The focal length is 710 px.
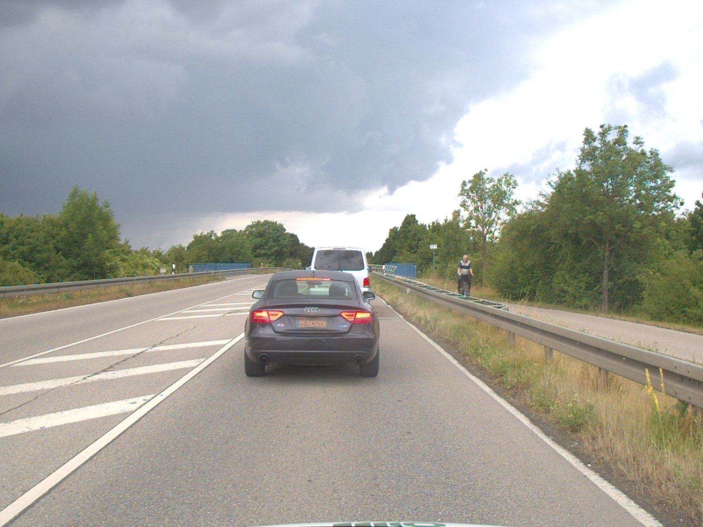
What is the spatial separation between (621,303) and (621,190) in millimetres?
4463

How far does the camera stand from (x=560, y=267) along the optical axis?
27.7 m

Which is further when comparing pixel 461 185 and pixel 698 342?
pixel 461 185

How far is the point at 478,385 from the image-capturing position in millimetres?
8927

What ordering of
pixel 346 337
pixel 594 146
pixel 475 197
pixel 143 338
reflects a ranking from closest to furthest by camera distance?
pixel 346 337 → pixel 143 338 → pixel 594 146 → pixel 475 197

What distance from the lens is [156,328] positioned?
16.2 metres

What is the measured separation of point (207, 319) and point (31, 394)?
426 inches

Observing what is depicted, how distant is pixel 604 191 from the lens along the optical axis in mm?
23738

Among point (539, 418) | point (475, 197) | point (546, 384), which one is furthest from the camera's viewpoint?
point (475, 197)

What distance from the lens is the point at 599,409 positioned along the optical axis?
21.5 ft

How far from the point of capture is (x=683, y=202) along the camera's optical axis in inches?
894

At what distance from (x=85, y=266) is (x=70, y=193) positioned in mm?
3782

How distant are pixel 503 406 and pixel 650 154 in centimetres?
1785

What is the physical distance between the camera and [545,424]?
6733 mm

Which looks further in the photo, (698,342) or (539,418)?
(698,342)

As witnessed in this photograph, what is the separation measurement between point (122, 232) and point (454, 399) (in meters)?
41.0

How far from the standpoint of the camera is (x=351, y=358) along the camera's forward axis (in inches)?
346

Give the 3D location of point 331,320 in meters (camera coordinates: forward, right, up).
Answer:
(8.79, -0.25, -0.67)

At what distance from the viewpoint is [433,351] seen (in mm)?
12528

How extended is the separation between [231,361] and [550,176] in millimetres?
18337

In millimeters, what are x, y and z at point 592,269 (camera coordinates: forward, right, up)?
(24731, 8418, -198)

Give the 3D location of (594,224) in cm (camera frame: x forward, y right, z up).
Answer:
(2359, 809, 124)

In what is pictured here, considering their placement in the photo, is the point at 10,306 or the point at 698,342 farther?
the point at 10,306
